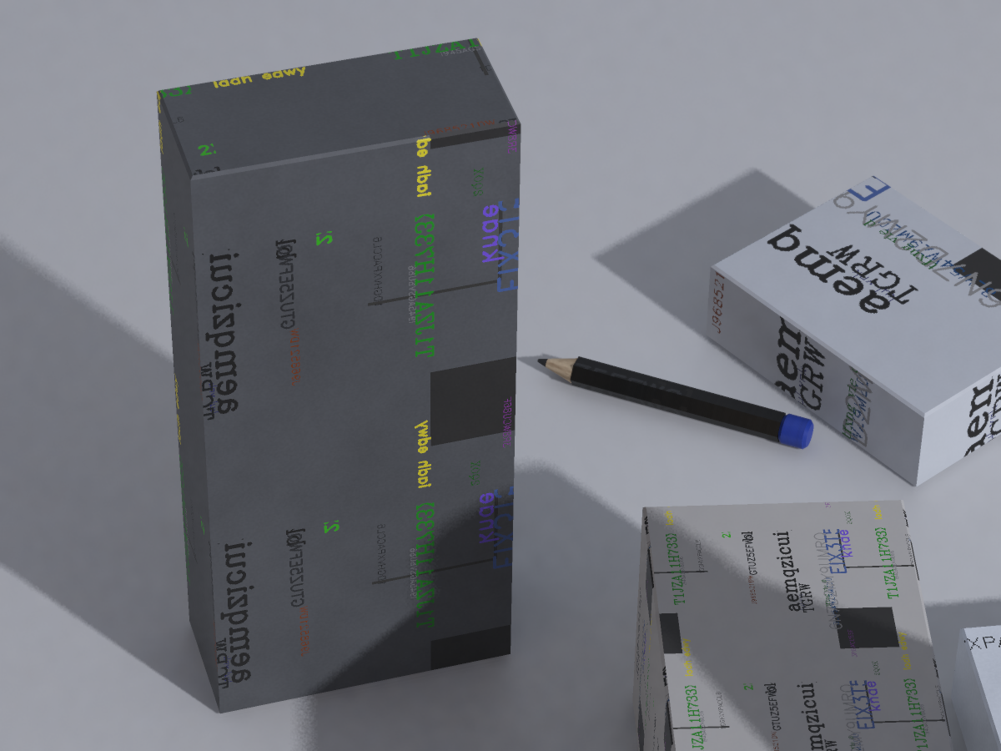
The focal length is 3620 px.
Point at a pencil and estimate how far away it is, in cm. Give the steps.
Position in the image: (684, 400)
Edges: (537, 360), (811, 435)
Span in pixels = √((811 - 537)² + (435 - 360)²) = 284 px
Real span ≈ 8.7 cm
Distance from the camera = focal length · real span / span in pixels = 3620 · 8.7 / 284 = 110.9 cm
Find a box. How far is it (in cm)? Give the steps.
Position in the image: (344, 366)
Edges: (175, 386), (516, 365)
Span in pixels = √((516 - 175)² + (386 - 365)²) = 342 px
Real span ≈ 8.9 cm
Distance from the camera = focal length · real span / span in pixels = 3620 · 8.9 / 342 = 94.2 cm
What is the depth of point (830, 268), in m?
1.085
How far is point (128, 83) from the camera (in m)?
1.198
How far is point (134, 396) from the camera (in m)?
1.080
